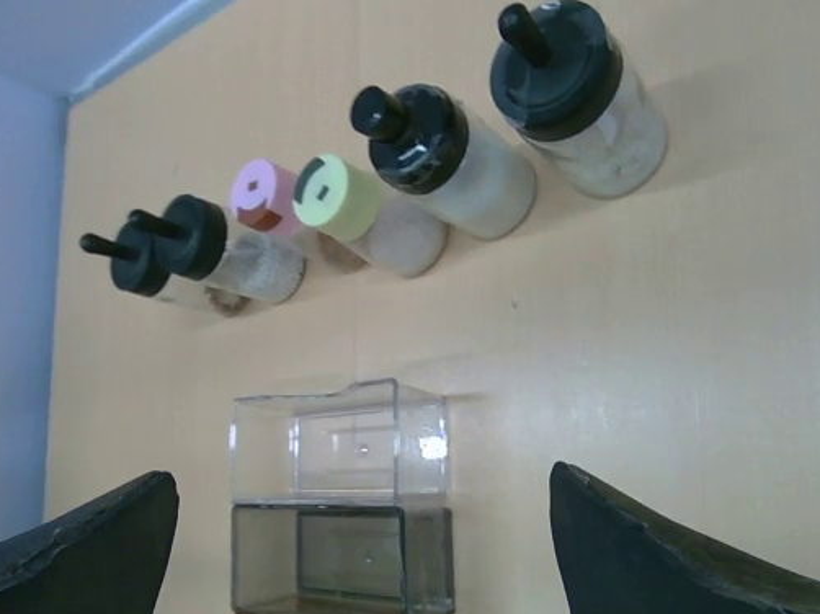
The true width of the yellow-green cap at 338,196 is 5 cm.
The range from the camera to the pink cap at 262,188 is 43 cm.
